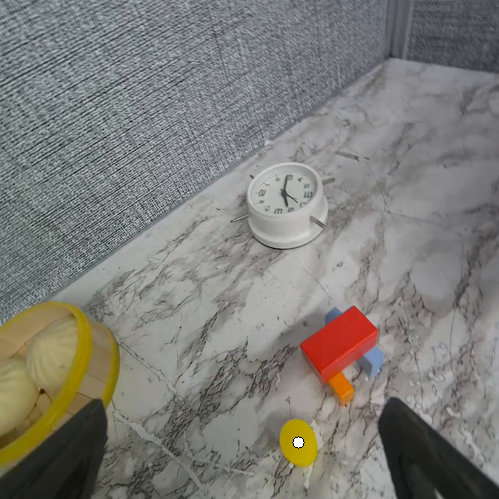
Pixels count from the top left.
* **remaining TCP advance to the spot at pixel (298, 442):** 7.7 cm
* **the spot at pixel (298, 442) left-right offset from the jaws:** right 4.8 cm
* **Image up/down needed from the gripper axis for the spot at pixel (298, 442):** down
